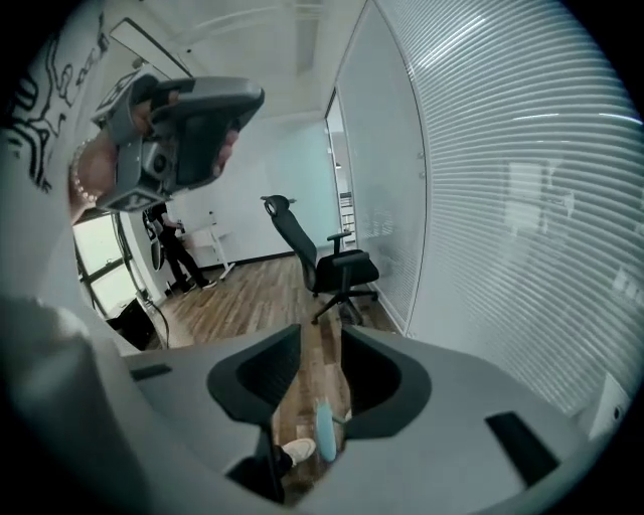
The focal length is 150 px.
Camera-to-surface at [205, 203] range in feet? Use a full sentence. The z-distance from the camera to the surface at [205, 203] is 7.7 ft.
how about the surface at [217, 214], is it farther than 4 ft from the camera yes
How far from the camera would you say the surface at [299, 302] is in feet? Use a full sentence. The surface at [299, 302] appears at a camera distance of 5.4 ft.
What depth does the camera see the surface at [332, 210] at in feet? Use a full sentence. The estimated depth of the surface at [332, 210] from the camera is 8.8 ft.
What's the straight distance from the surface at [265, 158] over to the surface at [205, 203] in feet? Use a full sentence. Measured in 3D, the distance from the surface at [265, 158] to the surface at [205, 203] is 4.6 ft.
